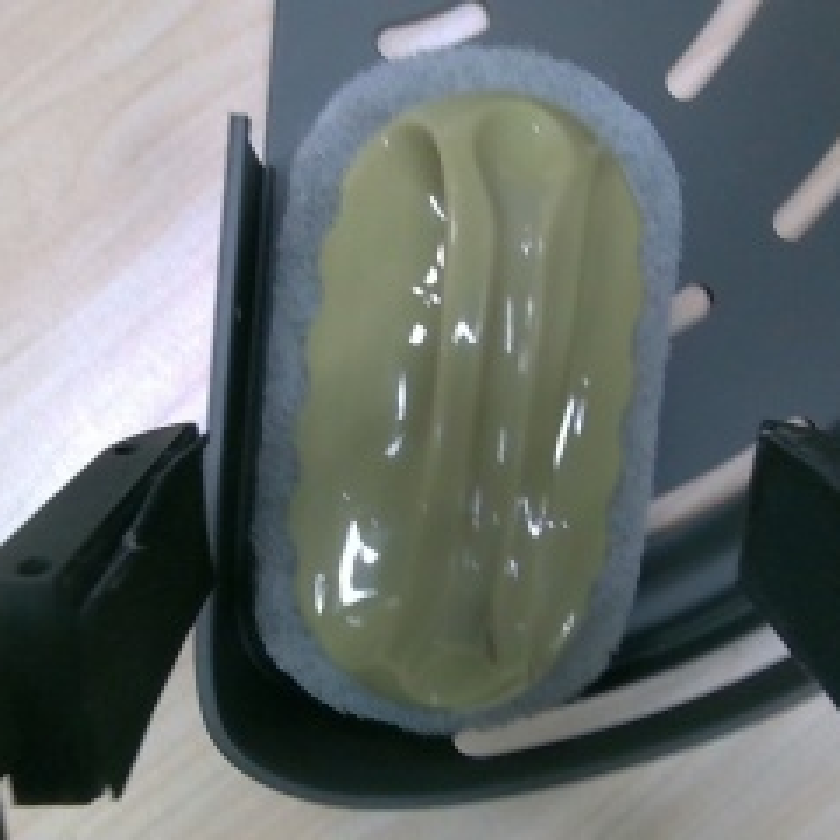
**Along its longest axis, how long is the yellow-green sponge at pixel <467, 393>, in inches?**
5.3 in.

**Let me know the depth of the yellow-green sponge at pixel <467, 393>. Measure in inches.**
5.2 in.

**The yellow-green sponge at pixel <467, 393> width, in inches?**
3.0 in.

